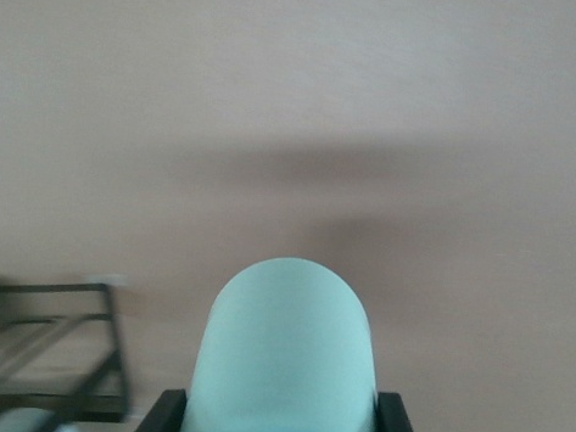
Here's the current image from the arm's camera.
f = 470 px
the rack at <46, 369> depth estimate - 43.3 centimeters
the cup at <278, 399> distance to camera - 12.5 centimeters
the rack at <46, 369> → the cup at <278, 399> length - 38.8 centimeters
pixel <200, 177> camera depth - 37.9 centimeters
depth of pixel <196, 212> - 38.6 centimeters
